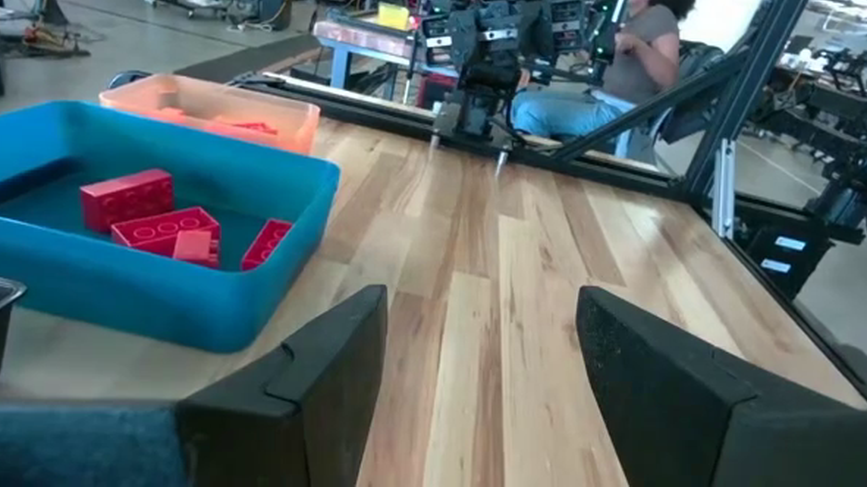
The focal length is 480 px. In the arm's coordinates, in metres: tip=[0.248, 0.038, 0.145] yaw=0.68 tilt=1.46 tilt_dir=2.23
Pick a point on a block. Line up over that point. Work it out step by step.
Block: at (126, 198)
Where the gripper would land: below the picture
Offset right in the picture ≈ -0.241 m
Offset up in the picture ≈ 0.250 m
Picture right, in the arm's axes = (cos(yaw), sin(yaw)) = (cos(0.68), sin(0.68)) = (0.778, 0.629)
Picture up, in the arm's axes = (-sin(yaw), cos(yaw)) = (-0.629, 0.778)
Move = offset right × picture right + offset up × picture up = -0.241 × (0.778, 0.629) + 0.250 × (-0.629, 0.778) = (-0.345, 0.043) m
Goal = tip + move = (0.248, 0.038) + (-0.345, 0.043) = (-0.097, 0.081) m
Distance to move = √((-0.345)² + 0.043²) = 0.348 m
Lined up before the move (within 0.02 m)? 0.348 ≥ 0.02, so no
